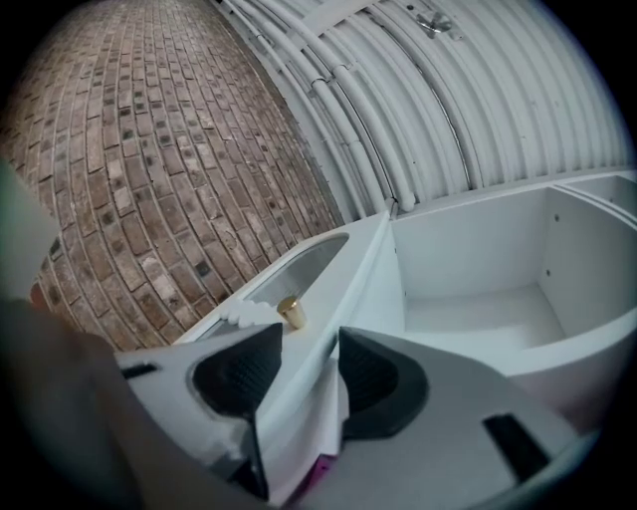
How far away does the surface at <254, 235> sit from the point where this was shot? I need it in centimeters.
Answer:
Around 52.3 cm.
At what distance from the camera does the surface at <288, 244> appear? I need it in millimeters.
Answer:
Maybe 636 mm.
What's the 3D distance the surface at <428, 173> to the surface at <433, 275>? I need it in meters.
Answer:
1.061 m or so.
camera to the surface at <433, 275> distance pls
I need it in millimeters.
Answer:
I'd say 320 mm.
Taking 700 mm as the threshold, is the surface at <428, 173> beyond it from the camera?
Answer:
Yes
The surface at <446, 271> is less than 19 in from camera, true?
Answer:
Yes
